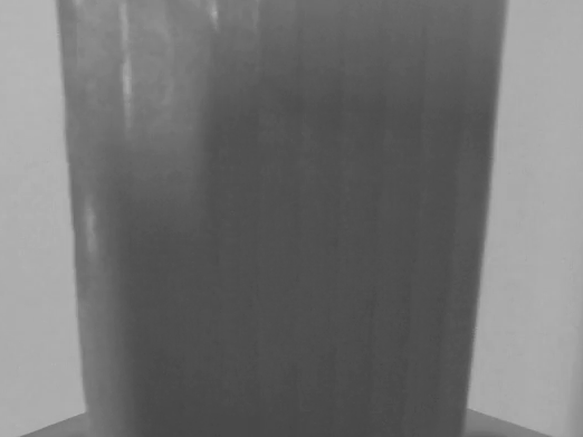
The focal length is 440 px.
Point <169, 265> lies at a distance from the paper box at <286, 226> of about 0.6 inches.
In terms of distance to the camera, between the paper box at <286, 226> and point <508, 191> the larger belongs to point <508, 191>.
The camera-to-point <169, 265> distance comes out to 2.1 inches.
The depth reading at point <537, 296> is 13.4 inches.
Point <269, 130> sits 2.2 inches from the camera.
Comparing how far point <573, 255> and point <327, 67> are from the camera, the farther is point <573, 255>.
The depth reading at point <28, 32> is 5.2 inches.
